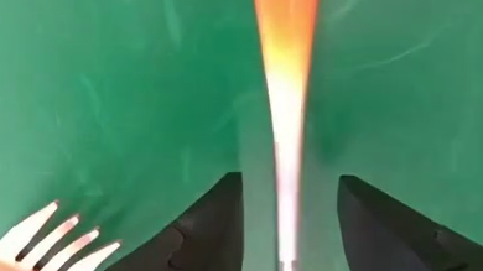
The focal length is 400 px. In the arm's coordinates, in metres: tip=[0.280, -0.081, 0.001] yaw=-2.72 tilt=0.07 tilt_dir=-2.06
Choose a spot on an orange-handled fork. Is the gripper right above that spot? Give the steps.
Orange-handled fork: pixel (282, 107)
Going straight down, the gripper lands at: (290, 180)
Error right in the image ≈ -0.003 m
Error up in the image ≈ 0.022 m
Image right, in the arm's axes = (cos(yaw), sin(yaw)) = (cos(-2.72), sin(-2.72)) = (-0.912, -0.409)
Image up, in the arm's axes = (-sin(yaw), cos(yaw)) = (0.409, -0.912)
Move = error right · image right + error up · image up = -0.003 · (-0.912, -0.409) + 0.022 · (0.409, -0.912) = (0.012, -0.019) m
Goal = tip + move = (0.280, -0.081) + (0.012, -0.019) = (0.292, -0.100) m
Length of the move = √(0.012² + (-0.019)²) = 0.022 m
Lined up (within 0.02 m)? 0.022 ≥ 0.02, so no
